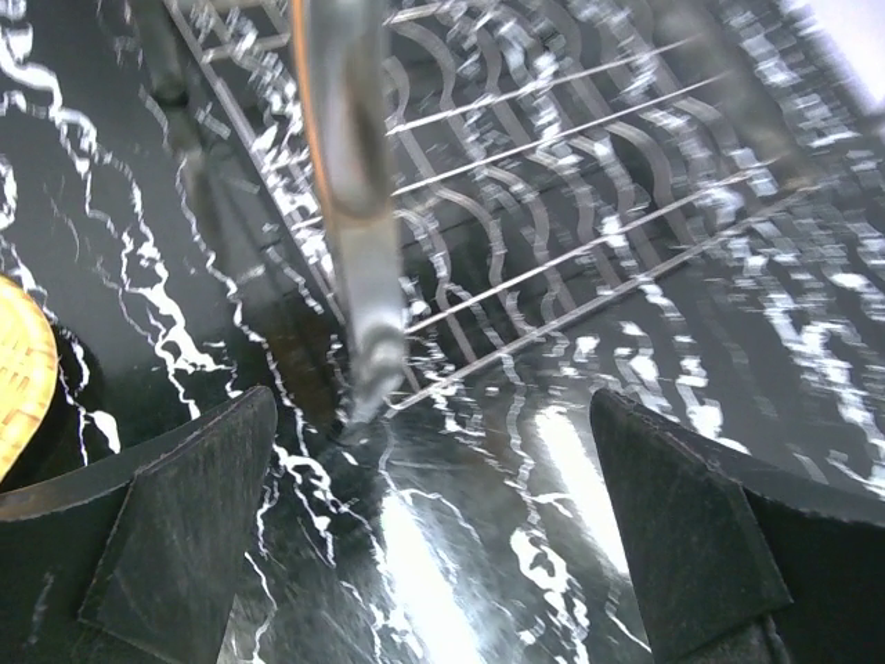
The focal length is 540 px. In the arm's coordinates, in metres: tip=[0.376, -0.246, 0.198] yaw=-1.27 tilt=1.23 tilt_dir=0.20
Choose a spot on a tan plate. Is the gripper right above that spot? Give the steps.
Tan plate: pixel (29, 353)
Spot straight below the gripper: (357, 473)
Gap right in the picture ~ -0.166 m
Gap up in the picture ~ 0.046 m
Picture right, in the arm's axes = (cos(yaw), sin(yaw)) = (cos(-1.27), sin(-1.27)) = (0.296, -0.955)
Picture up, in the arm's axes = (-sin(yaw), cos(yaw)) = (0.955, 0.296)
Move = gap right * picture right + gap up * picture up = -0.166 * (0.296, -0.955) + 0.046 * (0.955, 0.296) = (-0.005, 0.172) m
New position = tip + move = (0.376, -0.246) + (-0.005, 0.172) = (0.371, -0.074) m
Length of the move = sqrt((-0.005)**2 + 0.172**2) = 0.172 m
Lined up (within 0.02 m)? 0.172 >= 0.02, so no
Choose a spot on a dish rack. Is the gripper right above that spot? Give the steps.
Dish rack: pixel (582, 144)
Spot straight below the gripper: (357, 473)
Gap right in the picture ~ 0.169 m
Gap up in the picture ~ 0.272 m
Picture right, in the arm's axes = (cos(yaw), sin(yaw)) = (cos(-1.27), sin(-1.27)) = (0.296, -0.955)
Picture up, in the arm's axes = (-sin(yaw), cos(yaw)) = (0.955, 0.296)
Move = gap right * picture right + gap up * picture up = 0.169 * (0.296, -0.955) + 0.272 * (0.955, 0.296) = (0.310, -0.081) m
New position = tip + move = (0.376, -0.246) + (0.310, -0.081) = (0.686, -0.327) m
Length of the move = sqrt(0.310**2 + (-0.081)**2) = 0.320 m
Lined up (within 0.02 m)? 0.320 >= 0.02, so no
